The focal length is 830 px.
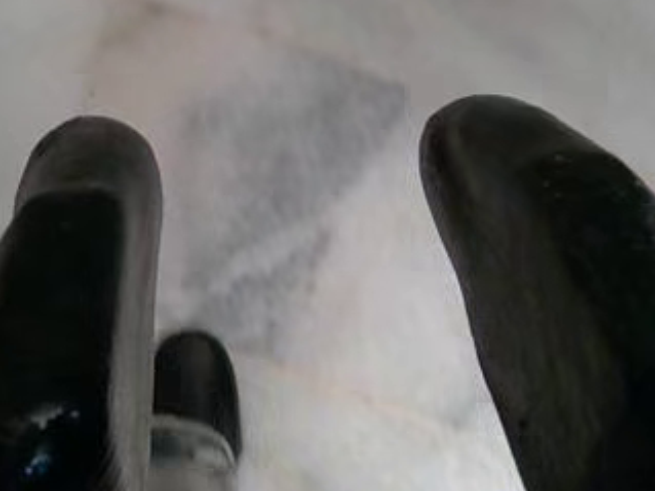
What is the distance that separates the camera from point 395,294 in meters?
0.671

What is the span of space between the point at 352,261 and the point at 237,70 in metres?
0.179

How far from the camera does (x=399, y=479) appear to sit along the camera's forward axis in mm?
666

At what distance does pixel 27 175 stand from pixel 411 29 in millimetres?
628

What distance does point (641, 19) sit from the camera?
27.82 inches

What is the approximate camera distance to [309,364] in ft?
2.168

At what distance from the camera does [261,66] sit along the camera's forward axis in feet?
2.180

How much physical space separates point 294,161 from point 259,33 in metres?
0.109

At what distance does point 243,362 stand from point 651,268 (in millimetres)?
599

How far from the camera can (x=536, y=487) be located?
0.279 ft

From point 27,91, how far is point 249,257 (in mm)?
225

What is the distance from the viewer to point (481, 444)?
674 mm

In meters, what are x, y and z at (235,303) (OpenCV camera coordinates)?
(-0.073, 0.044, 0.656)

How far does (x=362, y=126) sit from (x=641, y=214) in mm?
607

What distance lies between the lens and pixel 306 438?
659 millimetres

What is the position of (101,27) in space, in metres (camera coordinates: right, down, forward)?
(-0.183, -0.178, 0.650)

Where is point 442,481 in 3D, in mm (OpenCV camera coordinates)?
(85, 178, 670)

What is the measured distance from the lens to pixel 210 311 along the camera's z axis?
0.654m
